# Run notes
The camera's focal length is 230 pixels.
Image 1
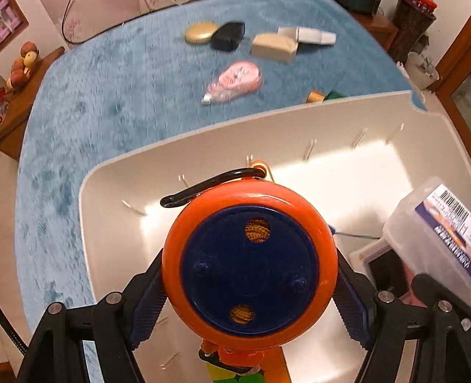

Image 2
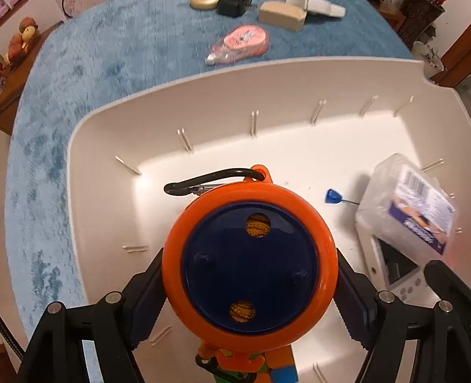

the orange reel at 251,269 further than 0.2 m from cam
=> no
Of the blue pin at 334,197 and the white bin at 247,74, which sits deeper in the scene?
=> blue pin
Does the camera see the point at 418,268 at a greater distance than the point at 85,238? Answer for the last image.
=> yes
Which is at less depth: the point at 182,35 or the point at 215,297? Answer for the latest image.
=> point at 215,297
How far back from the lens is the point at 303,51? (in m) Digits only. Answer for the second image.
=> 0.224
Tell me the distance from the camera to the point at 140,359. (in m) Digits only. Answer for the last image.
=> 0.114
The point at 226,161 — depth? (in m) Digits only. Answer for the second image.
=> 0.194
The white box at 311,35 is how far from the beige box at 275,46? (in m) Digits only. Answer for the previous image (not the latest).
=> 0.058
